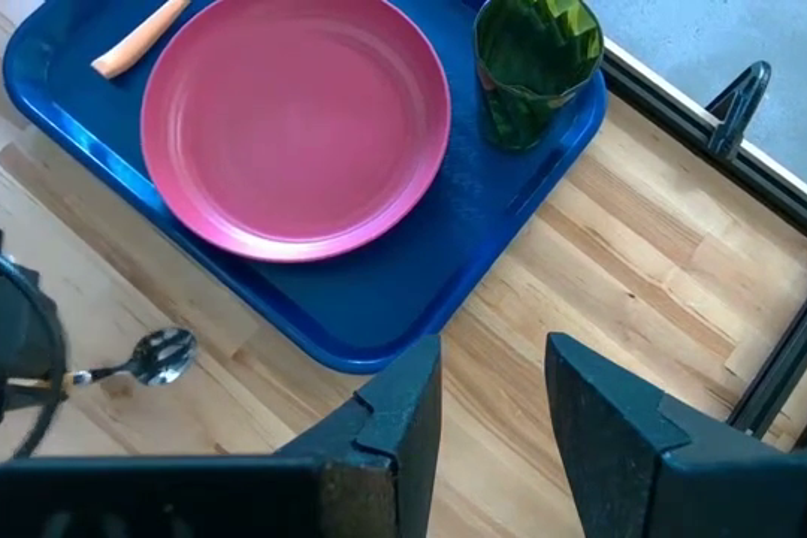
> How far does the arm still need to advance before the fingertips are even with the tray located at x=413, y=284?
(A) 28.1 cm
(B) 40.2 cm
(A) 28.1 cm
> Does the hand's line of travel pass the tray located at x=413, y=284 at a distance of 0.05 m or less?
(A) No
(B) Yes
(A) No
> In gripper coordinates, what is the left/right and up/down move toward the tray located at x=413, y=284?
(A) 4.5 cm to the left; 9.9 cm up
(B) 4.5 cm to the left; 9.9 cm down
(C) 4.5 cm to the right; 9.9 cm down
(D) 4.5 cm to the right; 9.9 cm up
(B) 4.5 cm to the left; 9.9 cm down
